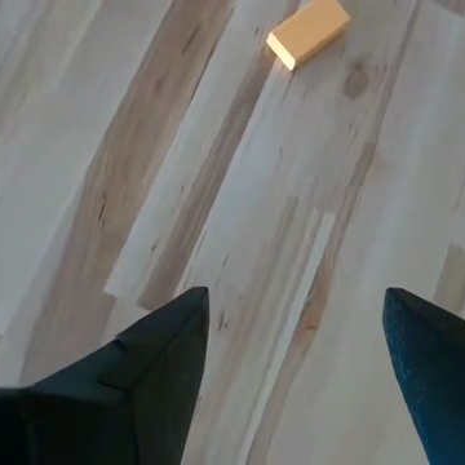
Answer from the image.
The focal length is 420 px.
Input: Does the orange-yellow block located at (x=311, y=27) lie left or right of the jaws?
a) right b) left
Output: a) right
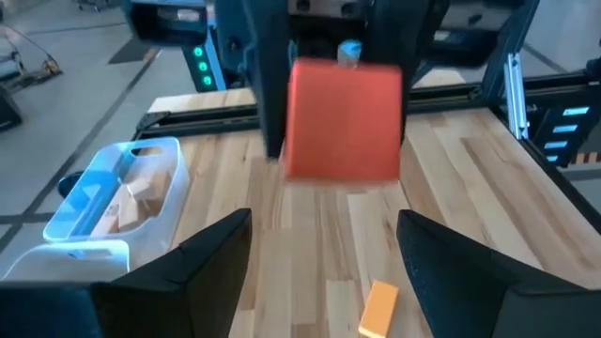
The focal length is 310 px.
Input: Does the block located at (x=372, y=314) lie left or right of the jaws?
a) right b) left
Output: a) right
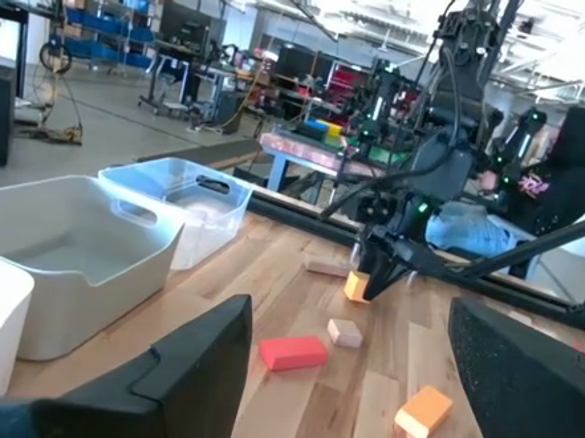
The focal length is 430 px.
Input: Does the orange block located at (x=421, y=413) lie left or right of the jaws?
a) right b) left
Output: a) right
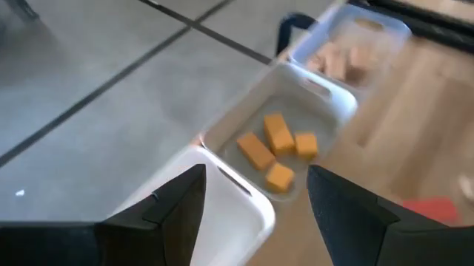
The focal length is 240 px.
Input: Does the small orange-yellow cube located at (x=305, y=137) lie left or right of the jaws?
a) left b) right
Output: b) right
